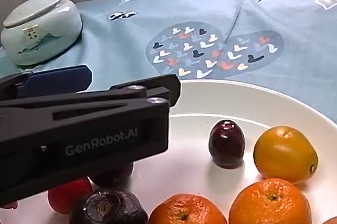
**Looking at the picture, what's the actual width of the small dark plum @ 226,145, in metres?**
0.025 m

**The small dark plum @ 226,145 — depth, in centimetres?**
Around 20.8 cm.

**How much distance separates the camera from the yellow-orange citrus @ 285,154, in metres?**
The depth is 0.180 m.

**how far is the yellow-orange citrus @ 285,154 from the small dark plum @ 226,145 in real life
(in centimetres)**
It's about 4.3 cm.

